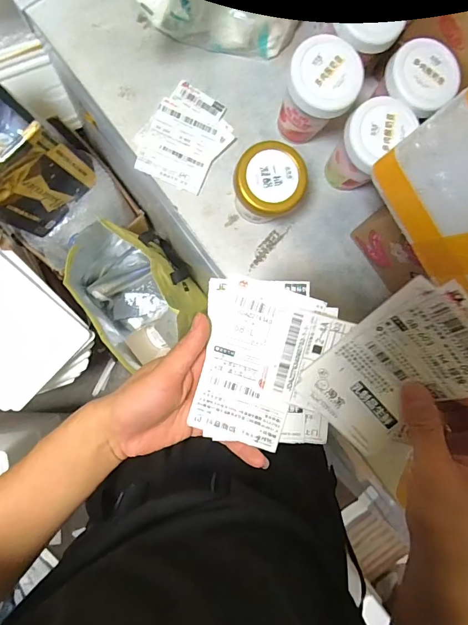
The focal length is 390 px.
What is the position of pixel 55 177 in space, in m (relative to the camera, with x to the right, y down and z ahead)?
(-0.332, -0.252, 0.729)

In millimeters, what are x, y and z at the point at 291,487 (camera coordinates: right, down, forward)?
(57, 171, 383)

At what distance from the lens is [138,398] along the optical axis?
0.294 meters

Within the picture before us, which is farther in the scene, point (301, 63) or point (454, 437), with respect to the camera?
point (301, 63)

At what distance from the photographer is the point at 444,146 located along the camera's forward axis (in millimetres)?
312

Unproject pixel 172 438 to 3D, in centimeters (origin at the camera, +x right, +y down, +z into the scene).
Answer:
(-5.3, 10.8, 33.5)

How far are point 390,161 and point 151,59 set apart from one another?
15.75 inches

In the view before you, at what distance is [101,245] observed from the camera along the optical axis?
2.782ft

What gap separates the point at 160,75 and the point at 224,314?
0.438 meters

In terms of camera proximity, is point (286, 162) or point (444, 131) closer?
point (444, 131)

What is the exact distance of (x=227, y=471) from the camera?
36.6cm

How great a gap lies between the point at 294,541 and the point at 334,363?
14.2cm

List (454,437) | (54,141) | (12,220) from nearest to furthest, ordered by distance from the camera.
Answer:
(454,437) → (54,141) → (12,220)

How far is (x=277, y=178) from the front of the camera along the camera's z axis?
1.590 ft

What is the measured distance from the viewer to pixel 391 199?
40.6 centimetres

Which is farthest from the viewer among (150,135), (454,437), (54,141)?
(54,141)

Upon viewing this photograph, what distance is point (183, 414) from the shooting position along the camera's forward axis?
0.338 m

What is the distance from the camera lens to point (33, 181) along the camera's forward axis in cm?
69.3

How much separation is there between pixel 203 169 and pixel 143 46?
196mm

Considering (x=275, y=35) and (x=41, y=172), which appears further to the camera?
(x=41, y=172)

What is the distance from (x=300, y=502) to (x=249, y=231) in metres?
0.373

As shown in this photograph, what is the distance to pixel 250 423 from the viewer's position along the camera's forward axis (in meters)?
0.327

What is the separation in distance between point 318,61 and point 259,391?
0.395 meters
